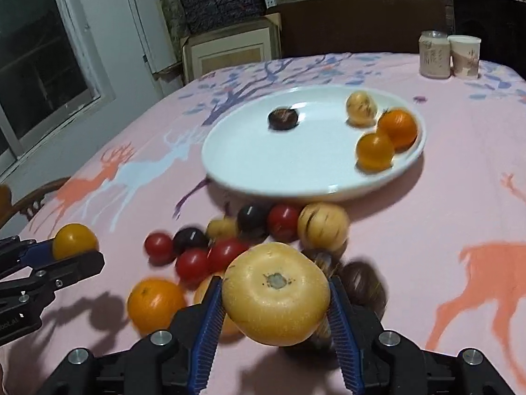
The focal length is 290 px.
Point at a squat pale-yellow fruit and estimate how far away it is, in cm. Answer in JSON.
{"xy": [276, 296], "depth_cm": 10.4}
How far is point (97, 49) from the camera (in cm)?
110.6
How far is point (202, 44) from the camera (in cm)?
145.3
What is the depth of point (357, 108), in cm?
32.9
